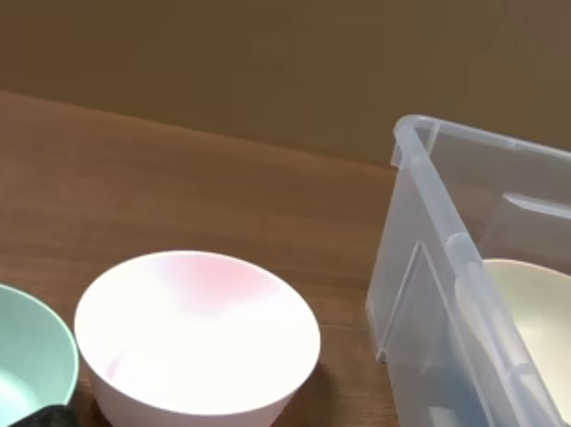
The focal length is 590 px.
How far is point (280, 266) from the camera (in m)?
0.438
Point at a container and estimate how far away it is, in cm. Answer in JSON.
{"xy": [499, 197], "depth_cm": 41.9}
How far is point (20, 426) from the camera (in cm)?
8.3
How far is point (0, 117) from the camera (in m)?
0.505
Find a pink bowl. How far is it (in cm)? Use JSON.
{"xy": [195, 327], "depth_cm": 34.4}
